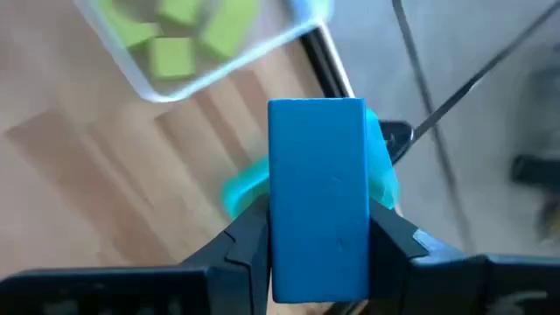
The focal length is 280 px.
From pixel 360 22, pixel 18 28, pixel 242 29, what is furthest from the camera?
pixel 360 22

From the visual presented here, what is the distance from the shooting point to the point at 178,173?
27.8 centimetres

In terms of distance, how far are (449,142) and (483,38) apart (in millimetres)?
766

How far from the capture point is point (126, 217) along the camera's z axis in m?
0.258

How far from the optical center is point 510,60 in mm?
2048

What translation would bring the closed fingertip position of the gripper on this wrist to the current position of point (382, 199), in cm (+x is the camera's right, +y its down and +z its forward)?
(11.7, 3.5, 25.7)

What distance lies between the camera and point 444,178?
5.960 feet

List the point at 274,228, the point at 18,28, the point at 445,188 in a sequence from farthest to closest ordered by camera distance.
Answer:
the point at 445,188
the point at 18,28
the point at 274,228

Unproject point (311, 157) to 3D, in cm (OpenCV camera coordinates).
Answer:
(0.8, 0.0, 8.2)

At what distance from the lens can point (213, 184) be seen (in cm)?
29.8

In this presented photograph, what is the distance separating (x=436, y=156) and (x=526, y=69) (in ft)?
4.037

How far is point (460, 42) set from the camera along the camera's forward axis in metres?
1.738

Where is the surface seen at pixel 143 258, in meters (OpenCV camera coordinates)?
(-0.134, 0.095, 0.269)

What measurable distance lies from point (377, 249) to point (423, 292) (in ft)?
0.068

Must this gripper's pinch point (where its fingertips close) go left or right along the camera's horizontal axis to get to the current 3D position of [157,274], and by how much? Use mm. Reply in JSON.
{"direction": "left", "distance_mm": 26}

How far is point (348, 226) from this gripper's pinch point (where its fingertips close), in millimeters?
29

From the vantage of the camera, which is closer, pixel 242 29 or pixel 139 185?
pixel 139 185

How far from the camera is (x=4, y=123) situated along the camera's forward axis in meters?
0.209

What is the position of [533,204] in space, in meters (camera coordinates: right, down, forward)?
(2.199, 0.403, 2.480)

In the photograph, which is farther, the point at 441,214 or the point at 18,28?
the point at 441,214

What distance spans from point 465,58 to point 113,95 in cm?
208.8

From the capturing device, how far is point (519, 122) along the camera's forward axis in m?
2.219

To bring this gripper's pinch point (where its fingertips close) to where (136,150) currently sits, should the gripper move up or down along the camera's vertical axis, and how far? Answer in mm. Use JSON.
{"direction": "up", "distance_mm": 26}

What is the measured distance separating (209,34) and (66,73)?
122 millimetres

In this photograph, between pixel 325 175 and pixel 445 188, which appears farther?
pixel 445 188

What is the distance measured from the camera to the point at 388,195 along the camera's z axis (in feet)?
1.191

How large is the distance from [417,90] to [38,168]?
1.535 m
